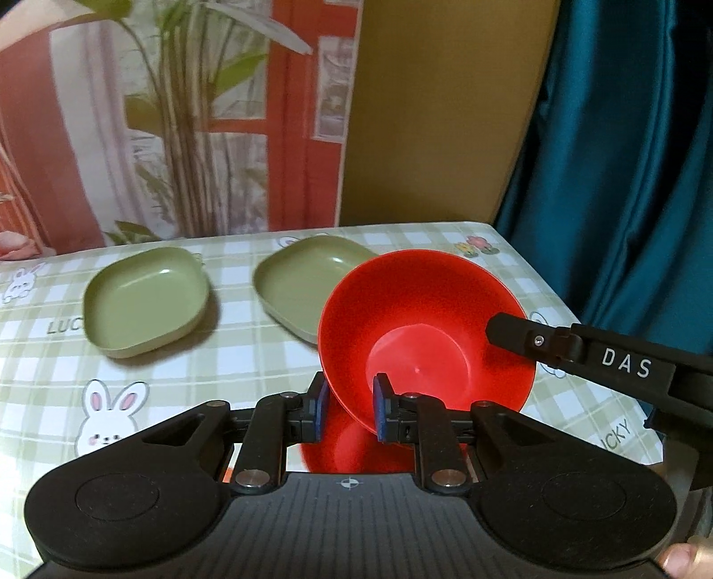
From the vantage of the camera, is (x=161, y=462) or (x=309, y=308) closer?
(x=161, y=462)

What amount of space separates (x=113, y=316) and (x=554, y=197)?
617 mm

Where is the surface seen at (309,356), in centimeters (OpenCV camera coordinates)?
(-3.8, 5.3, 28.7)

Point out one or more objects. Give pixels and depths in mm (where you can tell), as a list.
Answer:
- cardboard panel (436, 112): 403 mm
- printed backdrop (178, 112): 312 mm
- red bowl (423, 330): 219 mm
- teal curtain (632, 156)

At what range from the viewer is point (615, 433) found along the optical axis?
0.254 metres

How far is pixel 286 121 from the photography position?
0.363m

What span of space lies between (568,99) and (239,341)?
544 mm

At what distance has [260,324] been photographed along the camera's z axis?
308 mm

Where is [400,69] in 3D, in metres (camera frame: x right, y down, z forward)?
(0.061, -0.290, 0.360)

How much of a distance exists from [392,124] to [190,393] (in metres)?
0.399

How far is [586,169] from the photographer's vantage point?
1.276 ft

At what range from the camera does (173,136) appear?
333 millimetres

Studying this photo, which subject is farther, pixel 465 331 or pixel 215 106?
pixel 215 106

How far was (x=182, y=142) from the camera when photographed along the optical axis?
1.127 ft

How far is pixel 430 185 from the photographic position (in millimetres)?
479

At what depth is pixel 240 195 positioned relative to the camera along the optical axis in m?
0.422

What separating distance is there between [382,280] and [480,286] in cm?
6.4

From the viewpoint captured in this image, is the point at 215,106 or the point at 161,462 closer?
the point at 161,462
